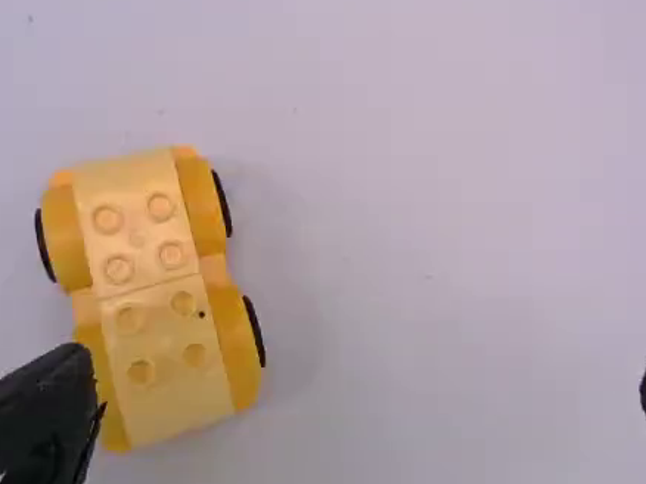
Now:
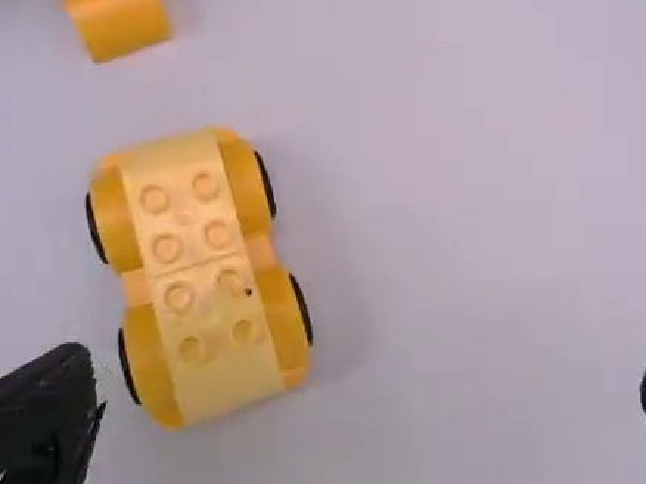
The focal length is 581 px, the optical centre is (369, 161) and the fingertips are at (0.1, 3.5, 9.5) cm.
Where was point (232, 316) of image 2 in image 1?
[183, 340]
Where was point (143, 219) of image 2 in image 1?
[95, 238]
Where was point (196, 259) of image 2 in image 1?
[148, 281]
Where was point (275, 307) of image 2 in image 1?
[227, 331]
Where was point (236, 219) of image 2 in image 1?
[191, 240]
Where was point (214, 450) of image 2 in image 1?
[162, 474]
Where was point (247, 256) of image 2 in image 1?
[201, 278]
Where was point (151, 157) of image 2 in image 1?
[105, 176]
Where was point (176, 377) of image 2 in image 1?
[123, 402]
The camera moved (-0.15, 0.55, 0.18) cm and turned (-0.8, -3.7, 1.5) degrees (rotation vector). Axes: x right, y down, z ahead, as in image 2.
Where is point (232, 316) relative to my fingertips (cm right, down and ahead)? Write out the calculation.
Same point in image 1: (183, 340)
Lens distortion: small
With the camera's turn undone = (183, 340) rotated by (0.8, 3.7, -1.5) degrees = (229, 332)
Disparity in y = 332 - 316 = 16 px
Pixels from centre = 332 - 161 = 171 px
Depth = (focal length × move down - pixels from centre × move ahead) / disparity = (581 × 0.55 - 171 × 0.18) / 16 = (319.55 - 30.78) / 16 = 288.77 / 16 = 18.0 cm
Right of the camera = (x - centre x) × depth / focal length = (232 - 369) × 18.0 / 581 = -4.2 cm
Down from the camera = (y - centre y) × depth / focal length = (316 - 161) × 18.0 / 581 = 4.8 cm
From the fingertips = (right, down, depth) - fingertips = (-4.2, 4.8, 18.0) - (0.1, 3.5, 9.5) = (-4.3, 1.3, 8.5) cm
Would closing now pinch that exact spot? no
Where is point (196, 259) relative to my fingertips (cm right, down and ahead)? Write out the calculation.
Same point in image 1: (148, 281)
Lens distortion: small
With the camera's turn undone = (148, 281) rotated by (0.8, 3.7, -1.5) degrees = (194, 275)
Disparity in y = 275 - 259 = 16 px
Pixels from centre = 275 - 161 = 114 px
Depth = (focal length × move down - pixels from centre × move ahead) / disparity = (581 × 0.55 - 114 × 0.18) / 16 = (319.55 - 20.52) / 16 = 299.03 / 16 = 18.7 cm
Right of the camera = (x - centre x) × depth / focal length = (196 - 369) × 18.7 / 581 = -5.6 cm
Down from the camera = (y - centre y) × depth / focal length = (259 - 161) × 18.7 / 581 = 3.2 cm
From the fingertips = (right, down, depth) - fingertips = (-5.6, 3.2, 18.7) - (0.1, 3.5, 9.5) = (-5.7, -0.3, 9.2) cm
Would closing now pinch that exact spot? no
